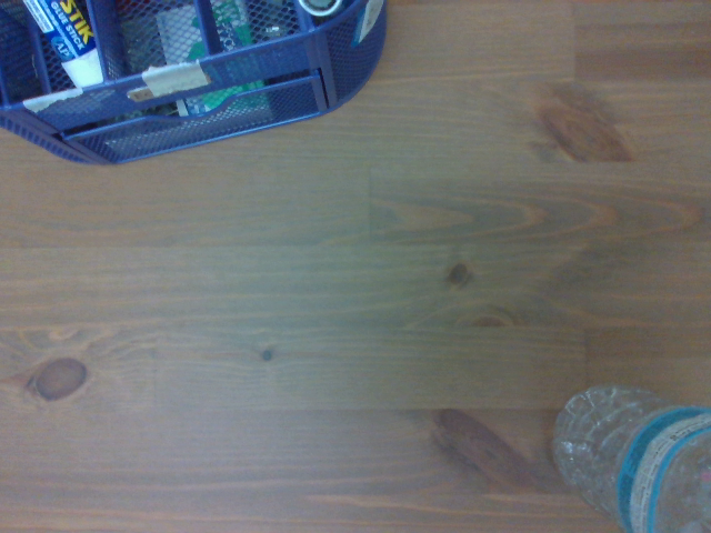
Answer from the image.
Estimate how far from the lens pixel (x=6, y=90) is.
Close to 11.2 in.

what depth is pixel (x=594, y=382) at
Pixel (x=594, y=382) sits about 14.5 in away.

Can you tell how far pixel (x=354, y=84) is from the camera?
Approximately 14.2 in.

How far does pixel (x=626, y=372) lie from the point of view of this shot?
Estimated at 14.5 in.

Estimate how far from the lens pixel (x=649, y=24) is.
About 14.8 in from the camera.

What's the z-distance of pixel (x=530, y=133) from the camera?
Maybe 14.7 in.

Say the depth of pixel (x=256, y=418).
The depth is 14.5 in.

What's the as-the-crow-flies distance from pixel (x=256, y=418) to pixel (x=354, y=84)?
My estimate is 7.4 in.

